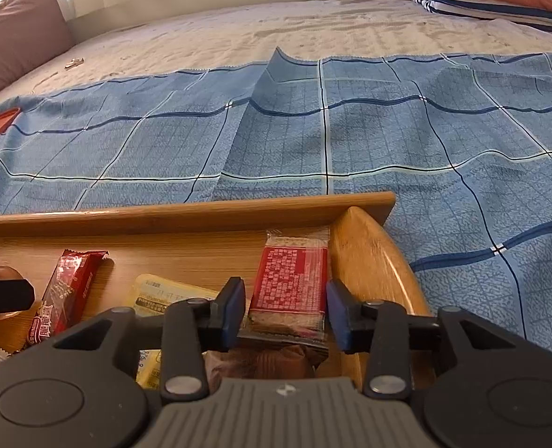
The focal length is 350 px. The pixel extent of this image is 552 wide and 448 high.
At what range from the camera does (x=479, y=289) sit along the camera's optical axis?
166 millimetres

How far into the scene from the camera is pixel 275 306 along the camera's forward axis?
164 mm

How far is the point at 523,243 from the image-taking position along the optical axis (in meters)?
0.174

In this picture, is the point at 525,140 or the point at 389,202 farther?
the point at 525,140

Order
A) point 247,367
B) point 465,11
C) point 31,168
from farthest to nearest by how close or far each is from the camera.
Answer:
point 465,11, point 31,168, point 247,367

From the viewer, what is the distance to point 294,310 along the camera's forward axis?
0.523 feet

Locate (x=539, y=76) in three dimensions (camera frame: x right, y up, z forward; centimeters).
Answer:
(39.4, 21.5, 38.0)

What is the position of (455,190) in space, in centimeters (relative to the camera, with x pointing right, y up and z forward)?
(13.0, 2.3, 23.2)

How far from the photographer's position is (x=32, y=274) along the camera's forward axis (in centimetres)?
20.9

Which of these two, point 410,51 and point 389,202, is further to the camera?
point 410,51

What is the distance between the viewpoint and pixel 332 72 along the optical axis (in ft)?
1.474

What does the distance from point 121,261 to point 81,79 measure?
685mm

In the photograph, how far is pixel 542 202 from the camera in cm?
19.2

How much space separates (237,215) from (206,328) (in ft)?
0.428

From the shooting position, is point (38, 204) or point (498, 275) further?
point (38, 204)

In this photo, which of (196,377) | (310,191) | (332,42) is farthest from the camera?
(332,42)

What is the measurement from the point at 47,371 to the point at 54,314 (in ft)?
0.454

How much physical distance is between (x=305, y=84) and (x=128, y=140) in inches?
8.65

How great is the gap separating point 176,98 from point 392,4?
0.988m

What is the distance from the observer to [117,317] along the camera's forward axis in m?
0.083

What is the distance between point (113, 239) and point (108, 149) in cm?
16.6

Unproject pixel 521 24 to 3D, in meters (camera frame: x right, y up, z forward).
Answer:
(0.752, 0.599, 0.744)

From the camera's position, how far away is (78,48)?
1.144 meters
